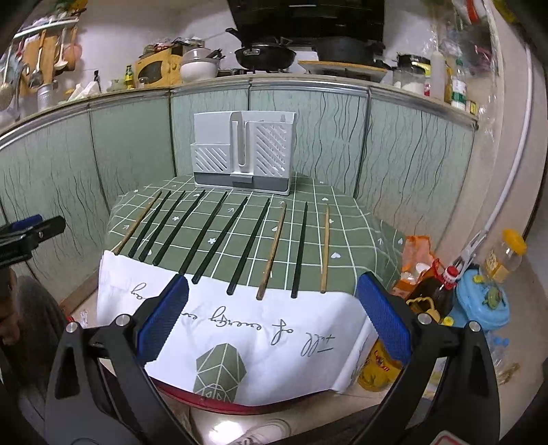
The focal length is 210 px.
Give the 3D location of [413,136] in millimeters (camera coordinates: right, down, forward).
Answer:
(486, -281, 560)

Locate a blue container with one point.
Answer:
(479, 304)

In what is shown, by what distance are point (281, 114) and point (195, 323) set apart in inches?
17.99

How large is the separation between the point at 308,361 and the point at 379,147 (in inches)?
26.91

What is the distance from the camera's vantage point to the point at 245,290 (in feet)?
0.82

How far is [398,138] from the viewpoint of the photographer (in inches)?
23.12

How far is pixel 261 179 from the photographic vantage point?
0.47m

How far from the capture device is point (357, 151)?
68.0 cm

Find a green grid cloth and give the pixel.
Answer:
[356, 236]

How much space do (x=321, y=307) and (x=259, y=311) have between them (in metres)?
0.07

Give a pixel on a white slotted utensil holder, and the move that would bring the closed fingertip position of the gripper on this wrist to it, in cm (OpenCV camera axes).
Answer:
[243, 152], offset (-6.4, -18.4, 32.0)

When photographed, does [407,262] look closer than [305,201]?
No

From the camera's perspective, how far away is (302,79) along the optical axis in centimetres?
62.8

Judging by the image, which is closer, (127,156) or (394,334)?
(394,334)

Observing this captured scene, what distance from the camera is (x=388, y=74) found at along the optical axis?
2.752 feet

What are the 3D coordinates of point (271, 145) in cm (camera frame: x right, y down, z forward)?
(-0.2, -15.4, 42.3)

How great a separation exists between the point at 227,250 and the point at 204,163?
257 mm

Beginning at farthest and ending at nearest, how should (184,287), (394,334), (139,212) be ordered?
(139,212) > (184,287) > (394,334)

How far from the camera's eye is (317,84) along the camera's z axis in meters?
0.62

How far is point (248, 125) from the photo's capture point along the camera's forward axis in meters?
0.41
